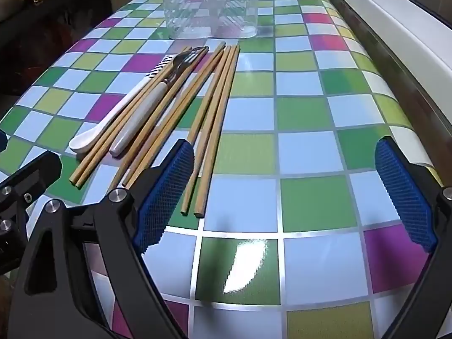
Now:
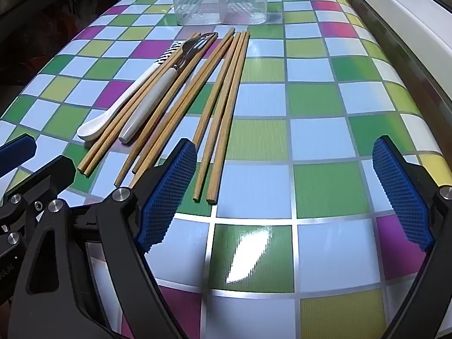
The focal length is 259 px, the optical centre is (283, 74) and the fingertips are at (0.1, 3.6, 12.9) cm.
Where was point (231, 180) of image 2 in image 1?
[218, 194]
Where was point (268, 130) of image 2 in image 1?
[256, 144]
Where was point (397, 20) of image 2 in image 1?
[388, 32]
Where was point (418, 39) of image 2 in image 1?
[409, 51]
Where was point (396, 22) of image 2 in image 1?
[387, 33]
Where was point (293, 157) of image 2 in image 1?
[281, 171]
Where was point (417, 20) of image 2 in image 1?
[408, 31]
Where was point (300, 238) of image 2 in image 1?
[286, 252]
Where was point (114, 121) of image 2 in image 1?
[105, 134]
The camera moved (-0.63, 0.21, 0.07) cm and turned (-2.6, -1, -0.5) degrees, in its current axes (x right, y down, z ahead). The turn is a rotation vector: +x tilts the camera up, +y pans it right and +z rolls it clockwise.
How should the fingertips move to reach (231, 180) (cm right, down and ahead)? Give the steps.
Match in image 1: (218, 194)
Lens distortion: too large to triangulate
Depth by eye ≈ 16.4 cm
Right of the camera ≈ -3.6 cm
Down from the camera ≈ 7.2 cm
From the fingertips = (right, down, depth) - fingertips = (-3.6, 7.2, 16.4) - (0.1, 3.6, 12.9) = (-3.7, 3.6, 3.5) cm
If I closed now, would that point be between the fingertips? no
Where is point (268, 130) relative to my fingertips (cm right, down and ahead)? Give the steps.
Match in image 1: (256, 144)
Lens distortion: small
Corrected for the turn = (256, 144) rotated by (2.6, 1, 0.5) degrees = (260, 131)
Parallax in x = 260 - 268 = -8 px, too small to triangulate
Depth by eye ≈ 20.5 cm
Right of the camera = (x - centre x) * depth / focal length = (268 - 283) * 20.5 / 259 = -1.2 cm
Down from the camera = (y - centre y) * depth / focal length = (130 - 74) * 20.5 / 259 = 4.4 cm
From the fingertips = (right, down, depth) - fingertips = (-1.2, 4.4, 20.5) - (0.1, 3.6, 12.9) = (-1.3, 0.8, 7.6) cm
If I closed now, would that point be between the fingertips? no
